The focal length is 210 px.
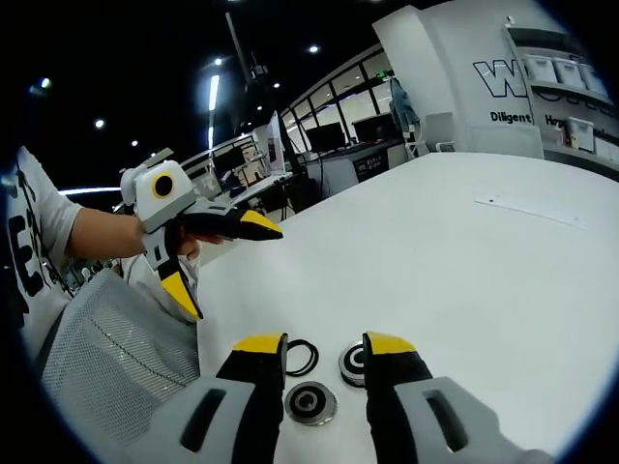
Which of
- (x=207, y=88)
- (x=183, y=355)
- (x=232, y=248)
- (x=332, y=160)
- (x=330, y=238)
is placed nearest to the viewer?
(x=183, y=355)

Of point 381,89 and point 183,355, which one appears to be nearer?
point 183,355

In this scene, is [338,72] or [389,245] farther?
[338,72]

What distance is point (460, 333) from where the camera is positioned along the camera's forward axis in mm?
144

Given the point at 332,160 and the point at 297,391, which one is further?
the point at 332,160

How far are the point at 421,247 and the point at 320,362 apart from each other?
0.218 m

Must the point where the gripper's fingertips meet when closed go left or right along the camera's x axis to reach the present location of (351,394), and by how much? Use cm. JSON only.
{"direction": "right", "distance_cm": 2.4}

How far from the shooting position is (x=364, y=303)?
9.19 inches

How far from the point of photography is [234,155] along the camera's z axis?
323.7 centimetres

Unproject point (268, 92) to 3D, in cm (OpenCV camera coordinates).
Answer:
(-20.1, -57.8, 64.9)

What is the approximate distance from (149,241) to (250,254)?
316 millimetres

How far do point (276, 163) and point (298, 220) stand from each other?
1.171ft

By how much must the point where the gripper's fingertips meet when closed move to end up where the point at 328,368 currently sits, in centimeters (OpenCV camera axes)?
(0.5, 6.5, 4.3)

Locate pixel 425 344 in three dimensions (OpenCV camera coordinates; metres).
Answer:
(0.100, 0.101, 0.154)

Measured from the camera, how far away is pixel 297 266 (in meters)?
0.362

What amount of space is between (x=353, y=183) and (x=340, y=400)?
219.9cm

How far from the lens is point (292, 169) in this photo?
2.478 ft

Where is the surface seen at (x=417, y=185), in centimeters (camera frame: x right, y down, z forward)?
(28.6, -15.1, 53.1)

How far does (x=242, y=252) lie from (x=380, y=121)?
306.5 cm

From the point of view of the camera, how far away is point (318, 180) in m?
2.538

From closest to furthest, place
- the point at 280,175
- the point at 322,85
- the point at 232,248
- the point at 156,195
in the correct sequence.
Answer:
the point at 156,195 < the point at 232,248 < the point at 280,175 < the point at 322,85

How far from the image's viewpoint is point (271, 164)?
0.899m

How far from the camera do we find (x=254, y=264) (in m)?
0.425

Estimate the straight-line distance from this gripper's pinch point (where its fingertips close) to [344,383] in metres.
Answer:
0.076

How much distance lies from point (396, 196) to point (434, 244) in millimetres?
254

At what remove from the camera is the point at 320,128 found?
98.09 inches

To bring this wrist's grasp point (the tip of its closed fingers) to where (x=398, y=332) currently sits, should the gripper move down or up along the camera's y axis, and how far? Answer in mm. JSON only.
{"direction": "down", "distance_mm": 34}
